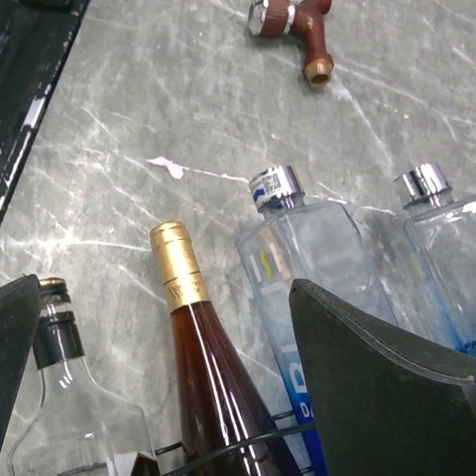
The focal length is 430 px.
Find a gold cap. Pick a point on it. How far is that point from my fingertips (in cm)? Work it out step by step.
Where the fingertips would meet: pixel (161, 290), depth ~ 14.9 cm
Gold cap: pixel (183, 283), depth ~ 28.7 cm
Forward = object depth - fingertip depth = 28.7 - 14.9 = 13.8 cm
Right of the fingertips ~ 0.9 cm
Down from the fingertips ~ 1.3 cm
Total distance = sqrt(forward**2 + right**2 + down**2) = sqrt(13.8**2 + 0.9**2 + 1.3**2) = 13.9 cm
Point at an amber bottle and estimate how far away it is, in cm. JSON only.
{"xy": [224, 414], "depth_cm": 25.6}
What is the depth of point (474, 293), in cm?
26.6
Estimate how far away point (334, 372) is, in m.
0.106
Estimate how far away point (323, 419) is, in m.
0.115
